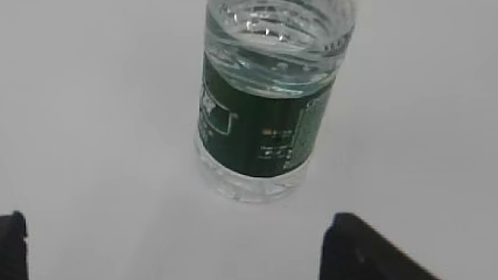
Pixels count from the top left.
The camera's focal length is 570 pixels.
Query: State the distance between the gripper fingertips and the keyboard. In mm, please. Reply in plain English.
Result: The camera can't see the keyboard from here.
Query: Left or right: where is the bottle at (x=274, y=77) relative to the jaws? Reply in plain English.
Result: The bottle at (x=274, y=77)? right.
